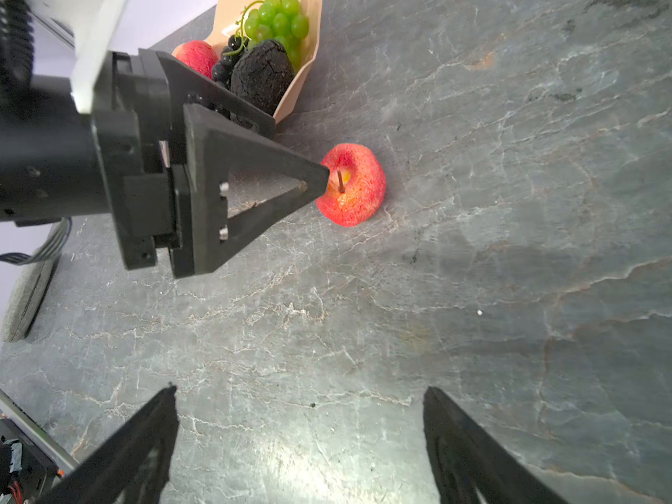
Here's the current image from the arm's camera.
how far do the fingers have to go forward to get to the apple seen at 352,198
In centimeters, please. No need to be exact.

13

teleop check: sideways distance from claw to the apple seen at 352,198 (centimeters)? No need to be exact. Use signs: + is left.

-4

